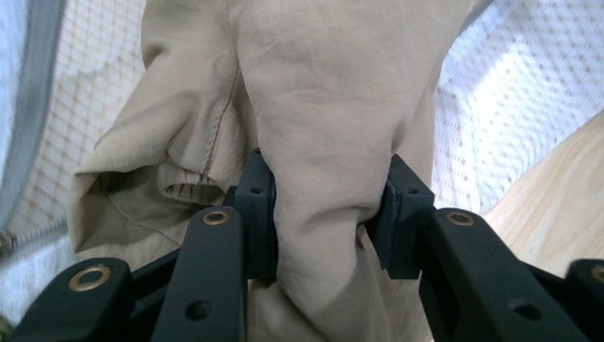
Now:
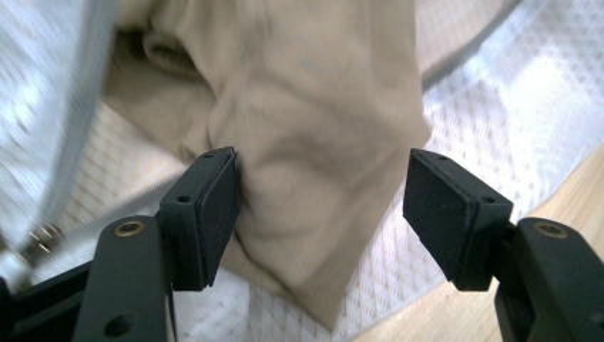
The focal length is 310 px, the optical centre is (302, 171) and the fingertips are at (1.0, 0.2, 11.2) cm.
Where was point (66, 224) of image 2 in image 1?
[21, 228]
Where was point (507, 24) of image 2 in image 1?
[480, 22]
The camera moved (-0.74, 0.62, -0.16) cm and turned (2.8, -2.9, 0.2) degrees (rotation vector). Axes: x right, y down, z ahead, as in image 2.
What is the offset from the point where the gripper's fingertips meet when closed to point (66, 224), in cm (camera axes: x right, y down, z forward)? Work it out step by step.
In image 1: (21, 228)
Lens distortion: small
Corrected for the turn = (21, 228) rotated by (-2.8, 2.9, -0.2) degrees = (46, 242)
Shift in x = 46 - 66 = -20 px
Pixels from centre = 46 - 302 = -256 px
Depth = (focal length · move right - pixels from centre · move ahead) / shift = (310 · (-0.74) - (-256) · (-0.16)) / (-20) = (-229.4 - 40.96) / (-20) = -270.36 / (-20) = 13.5 cm
Right of the camera = (x - centre x) · depth / focal length = (66 - 302) · 13.5 / 310 = -10.3 cm
Down from the camera = (y - centre y) · depth / focal length = (224 - 171) · 13.5 / 310 = 2.3 cm
From the fingertips = (right, down, depth) - fingertips = (-10.3, 2.3, 13.5) - (1.0, 0.2, 11.2) = (-11.3, 2.1, 2.3) cm
Would closing now pinch that exact spot? no
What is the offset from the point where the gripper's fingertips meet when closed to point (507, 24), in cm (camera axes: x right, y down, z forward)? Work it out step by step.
In image 1: (480, 22)
Lens distortion: small, but there's too little parallax to triangulate reliably
Estimated depth ≈ 17.9 cm
Right of the camera ≈ 12.0 cm
Down from the camera ≈ -8.6 cm
From the fingertips = (right, down, depth) - fingertips = (12.0, -8.6, 17.9) - (1.0, 0.2, 11.2) = (11.0, -8.8, 6.7) cm
Would closing now pinch that exact spot? no
